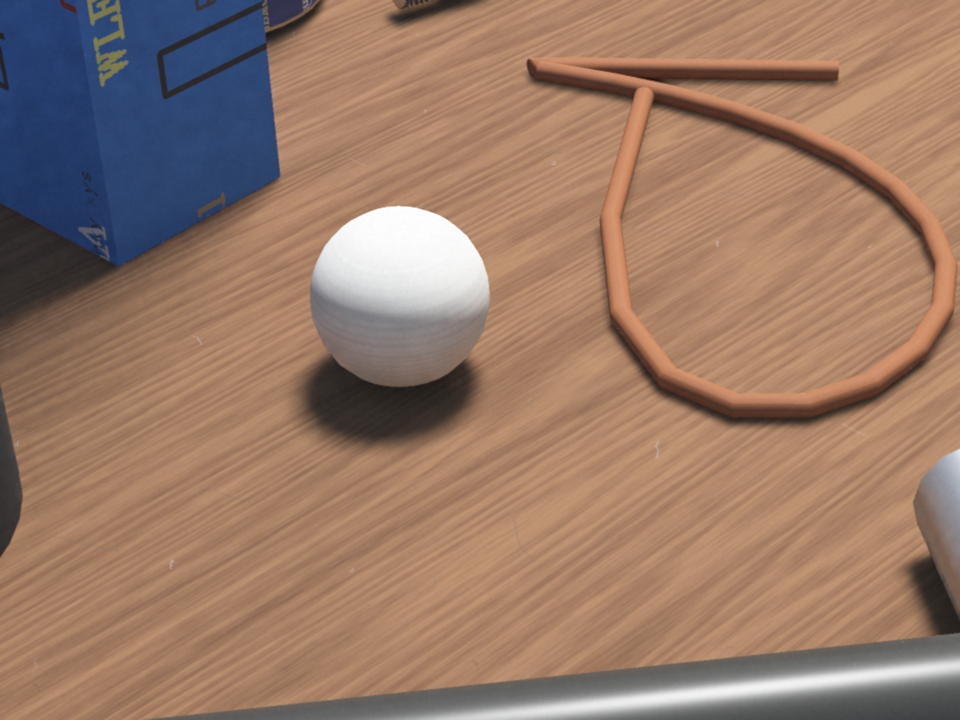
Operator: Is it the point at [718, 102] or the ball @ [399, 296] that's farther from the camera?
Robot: the point at [718, 102]
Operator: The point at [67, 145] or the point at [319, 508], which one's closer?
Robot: the point at [319, 508]
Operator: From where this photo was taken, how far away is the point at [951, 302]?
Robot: 0.474 metres
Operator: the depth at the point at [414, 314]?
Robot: 0.437 metres
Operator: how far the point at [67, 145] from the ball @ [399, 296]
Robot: 0.108 metres
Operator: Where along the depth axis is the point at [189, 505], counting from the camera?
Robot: 0.432 metres
